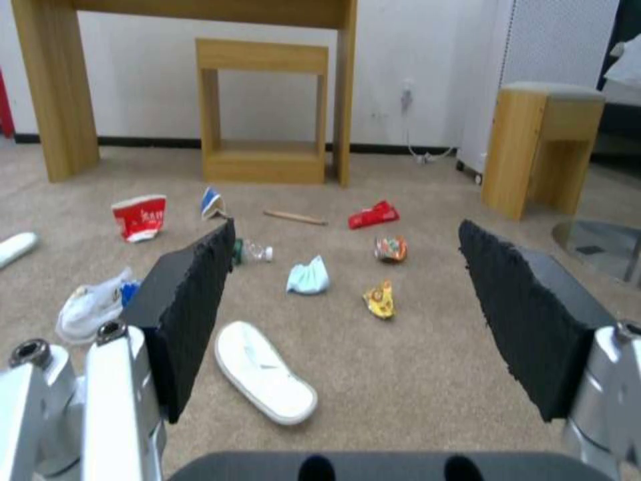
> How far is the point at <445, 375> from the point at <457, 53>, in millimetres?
1937 millimetres
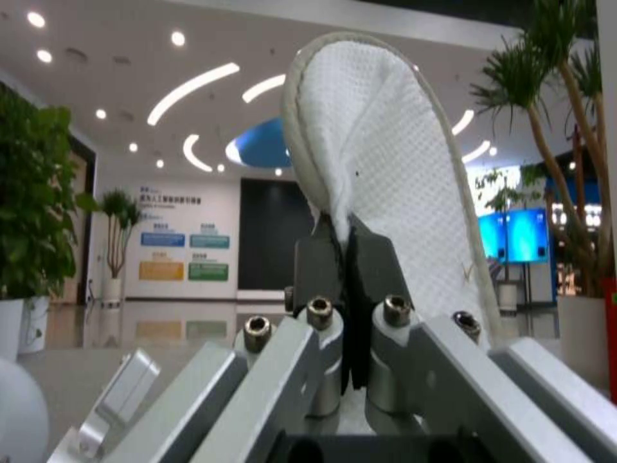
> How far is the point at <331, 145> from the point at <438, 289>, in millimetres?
73 millimetres
